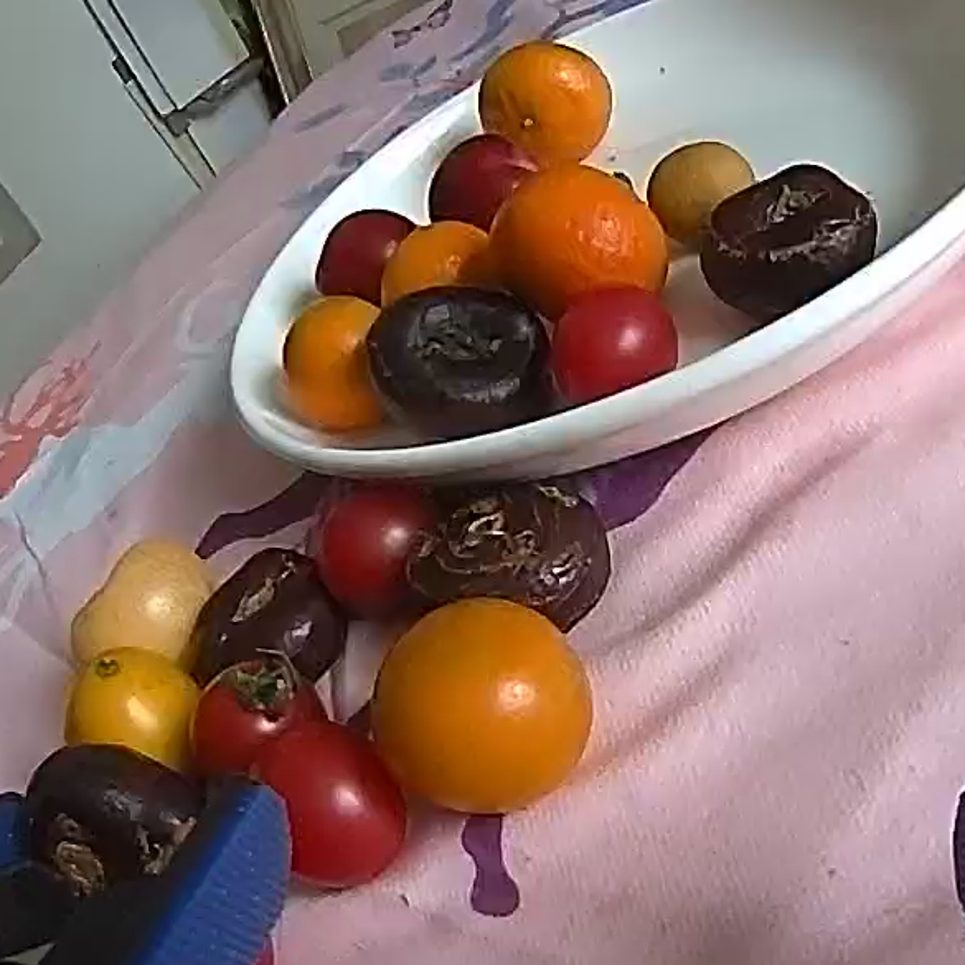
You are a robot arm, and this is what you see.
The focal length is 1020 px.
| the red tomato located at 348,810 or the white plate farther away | white plate |
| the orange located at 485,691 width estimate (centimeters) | 3.7 |
